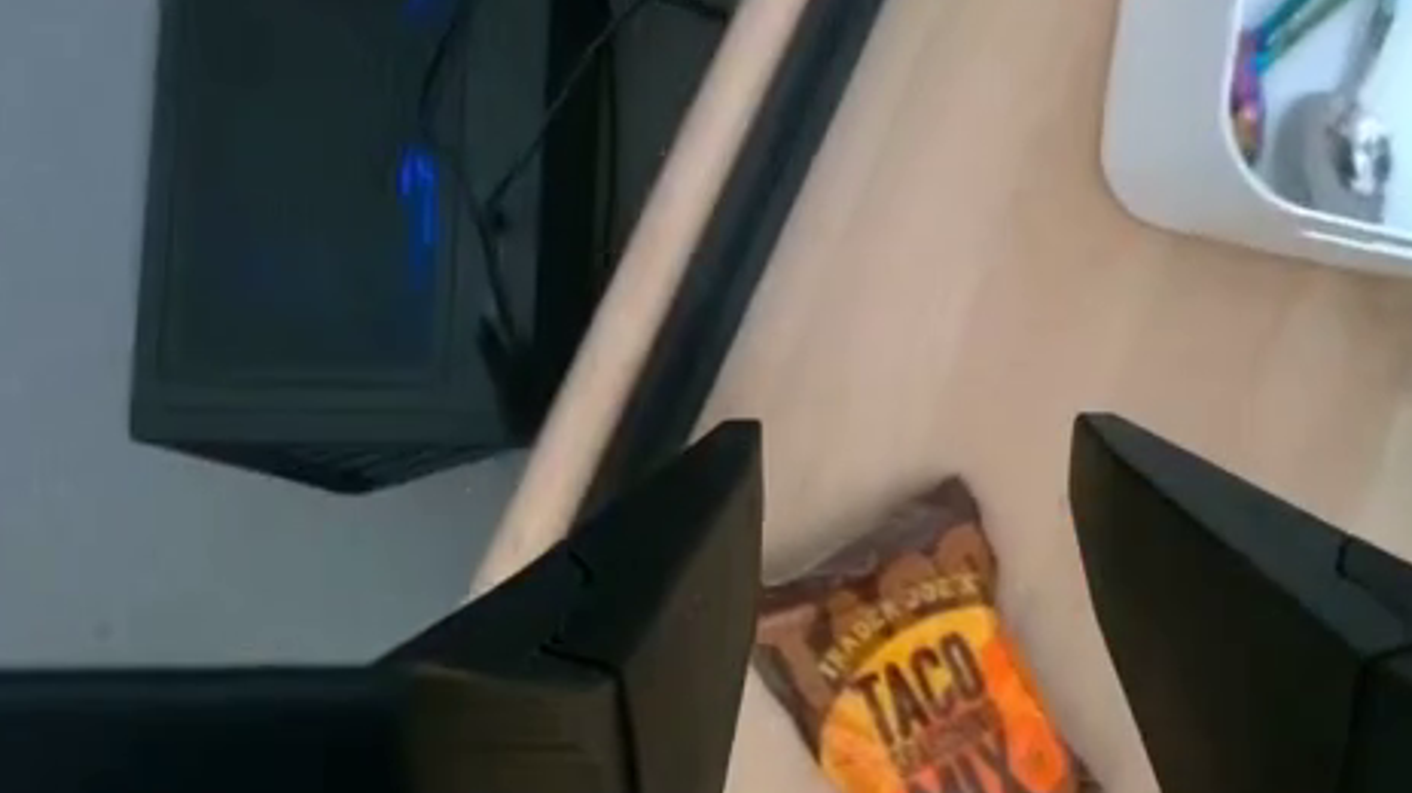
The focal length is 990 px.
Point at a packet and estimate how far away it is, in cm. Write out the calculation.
Pixel: (888, 657)
Opposite edges: (805, 737), (1016, 648)
Size in pixels = √((1016 - 805)² + (737 - 648)²) = 229 px
True size ≈ 6.3 cm
Distance from the camera = focal length · true size / size in pixels = 990 · 6.3 / 229 = 27.2 cm
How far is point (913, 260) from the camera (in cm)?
29.3
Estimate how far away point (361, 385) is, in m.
0.59
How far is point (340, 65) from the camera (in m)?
0.59
